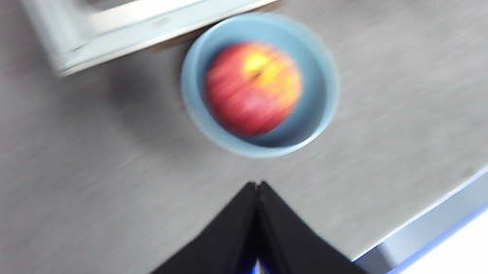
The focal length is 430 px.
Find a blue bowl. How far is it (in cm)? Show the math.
Position in the image: (271, 30)
Opposite edges: (227, 19), (293, 151)
Size in pixels = sqrt((293 - 227)^2 + (151 - 19)^2) = 148 px
Actual size ≈ 12.0 cm
Depth = focal length * actual size / size in pixels = 430 * 12.0 / 148 = 34.9 cm
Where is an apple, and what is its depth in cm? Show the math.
Position in the image: (252, 82)
Opposite edges: (205, 88), (301, 88)
Size in pixels = 301 - 205 = 96 px
Actual size ≈ 7.6 cm
Depth = focal length * actual size / size in pixels = 430 * 7.6 / 96 = 34.0 cm
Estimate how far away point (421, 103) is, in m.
0.430
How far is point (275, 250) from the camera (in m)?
0.090
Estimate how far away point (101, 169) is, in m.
0.348
